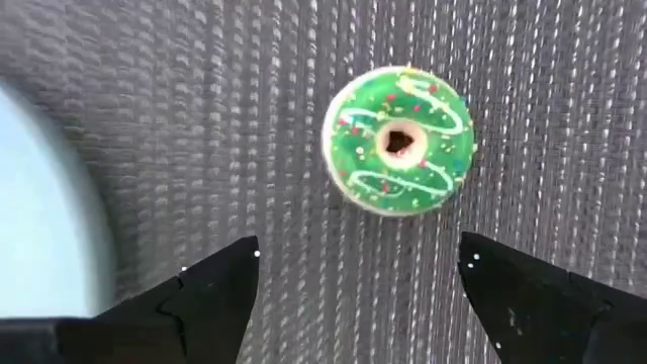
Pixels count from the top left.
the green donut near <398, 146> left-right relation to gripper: right
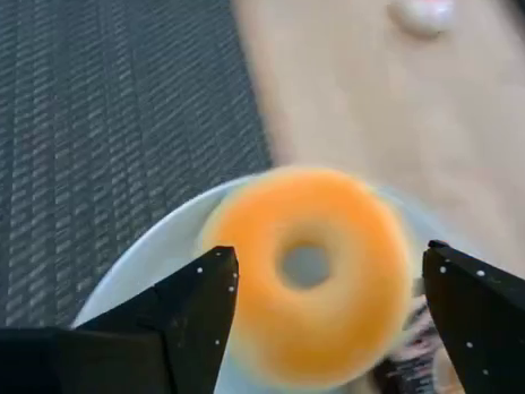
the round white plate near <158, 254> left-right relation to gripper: left
